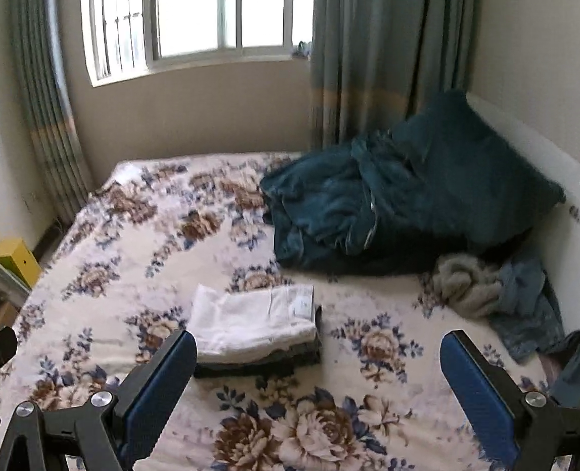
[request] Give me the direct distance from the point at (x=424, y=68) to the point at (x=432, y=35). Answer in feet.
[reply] Approx. 0.7 feet
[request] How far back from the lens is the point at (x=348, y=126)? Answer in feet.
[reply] Approx. 5.4 feet
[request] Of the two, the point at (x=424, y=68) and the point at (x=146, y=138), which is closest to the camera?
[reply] The point at (x=424, y=68)
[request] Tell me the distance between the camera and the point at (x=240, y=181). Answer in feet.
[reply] Approx. 4.5 feet
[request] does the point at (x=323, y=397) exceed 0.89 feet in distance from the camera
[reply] Yes
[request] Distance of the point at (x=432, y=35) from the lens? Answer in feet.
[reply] Approx. 4.0 feet
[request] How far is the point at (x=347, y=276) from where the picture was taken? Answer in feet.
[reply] Approx. 3.1 feet
